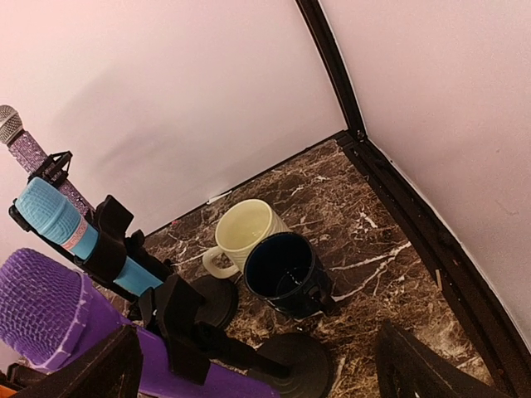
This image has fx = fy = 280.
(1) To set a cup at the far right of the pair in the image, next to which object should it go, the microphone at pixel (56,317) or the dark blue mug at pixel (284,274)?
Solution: The dark blue mug.
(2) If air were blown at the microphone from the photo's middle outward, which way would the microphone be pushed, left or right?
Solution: Left.
